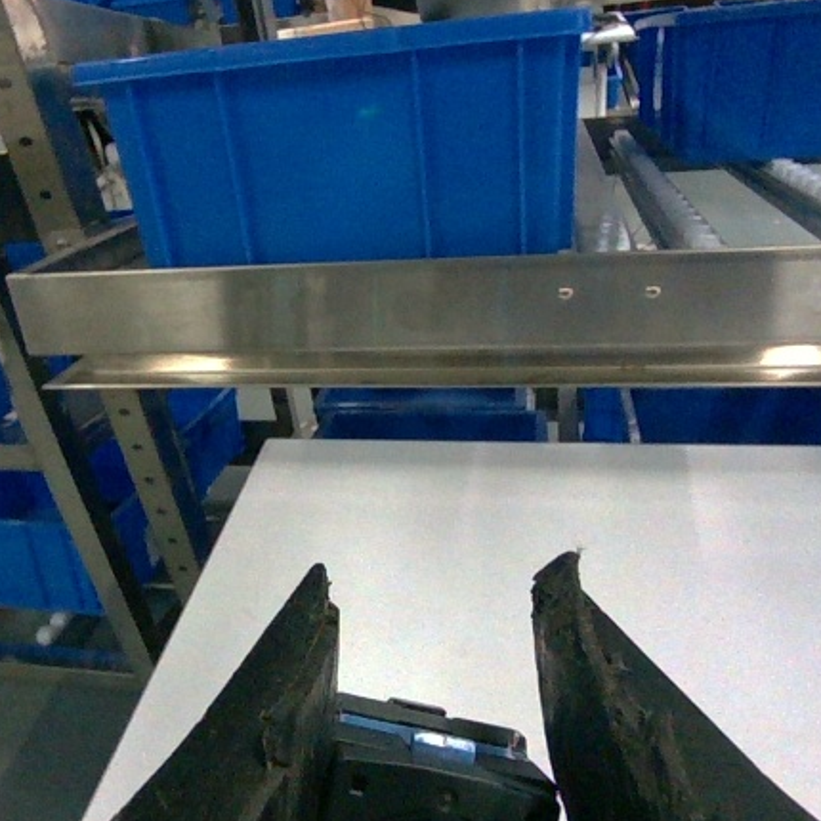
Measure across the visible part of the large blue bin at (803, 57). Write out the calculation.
Real span ≈ 17.4 cm
Edges: (799, 1), (812, 157)
Span in pixels = √((812 − 799)² + (157 − 1)²) = 157 px
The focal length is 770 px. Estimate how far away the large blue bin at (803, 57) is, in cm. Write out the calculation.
Distance from the camera = focal length × real span ÷ span in pixels = 770 × 17.4 ÷ 157 = 85.3 cm
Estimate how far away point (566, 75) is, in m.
0.471
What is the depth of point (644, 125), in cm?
111.9
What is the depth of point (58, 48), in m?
0.681
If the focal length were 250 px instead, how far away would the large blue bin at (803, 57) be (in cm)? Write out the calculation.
Distance from the camera = focal length × real span ÷ span in pixels = 250 × 17.4 ÷ 157 = 27.7 cm
